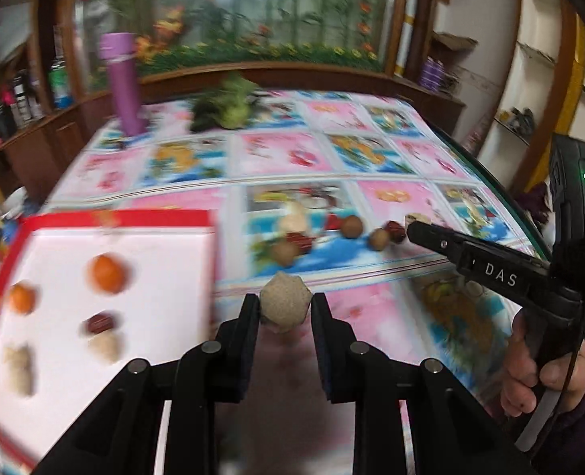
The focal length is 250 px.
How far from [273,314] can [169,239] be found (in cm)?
15.7

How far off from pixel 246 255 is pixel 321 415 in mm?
148

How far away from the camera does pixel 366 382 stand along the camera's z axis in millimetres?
59

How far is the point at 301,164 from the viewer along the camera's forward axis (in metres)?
0.326

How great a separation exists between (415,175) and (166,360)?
0.394 m

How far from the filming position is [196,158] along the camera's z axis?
0.324 metres

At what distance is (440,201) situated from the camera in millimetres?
311

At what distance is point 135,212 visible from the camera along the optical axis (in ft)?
0.661

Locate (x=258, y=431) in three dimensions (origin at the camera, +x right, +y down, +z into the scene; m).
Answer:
(-0.021, 0.126, 0.123)

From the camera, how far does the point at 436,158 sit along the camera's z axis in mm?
407

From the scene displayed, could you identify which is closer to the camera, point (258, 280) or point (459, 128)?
point (258, 280)

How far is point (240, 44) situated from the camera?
0.952 metres

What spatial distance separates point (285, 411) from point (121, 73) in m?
0.527

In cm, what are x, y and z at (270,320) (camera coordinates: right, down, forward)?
(-1.0, 3.9, 11.1)

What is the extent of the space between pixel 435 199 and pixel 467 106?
62.64 inches

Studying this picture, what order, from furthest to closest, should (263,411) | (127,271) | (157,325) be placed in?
(127,271) → (157,325) → (263,411)

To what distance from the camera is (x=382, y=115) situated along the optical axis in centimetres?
50.3

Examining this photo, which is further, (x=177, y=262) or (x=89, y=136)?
(x=89, y=136)

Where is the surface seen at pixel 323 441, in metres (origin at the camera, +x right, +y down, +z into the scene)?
(0.022, 0.135, 0.121)

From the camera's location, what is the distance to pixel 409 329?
0.182 meters

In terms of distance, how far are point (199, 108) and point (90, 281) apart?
11.85 inches

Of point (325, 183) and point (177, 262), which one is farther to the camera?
point (325, 183)

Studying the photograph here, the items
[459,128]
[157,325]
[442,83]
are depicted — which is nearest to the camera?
[157,325]
